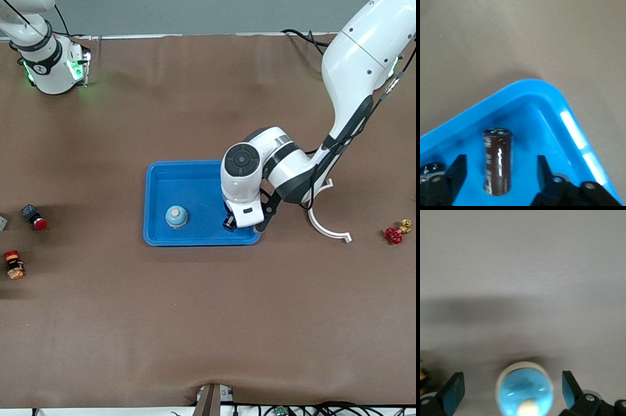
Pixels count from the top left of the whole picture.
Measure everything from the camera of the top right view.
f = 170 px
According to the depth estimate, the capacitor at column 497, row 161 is 15.9cm from the camera.
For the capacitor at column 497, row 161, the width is 2.5cm.
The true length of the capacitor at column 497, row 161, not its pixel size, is 6.6cm.
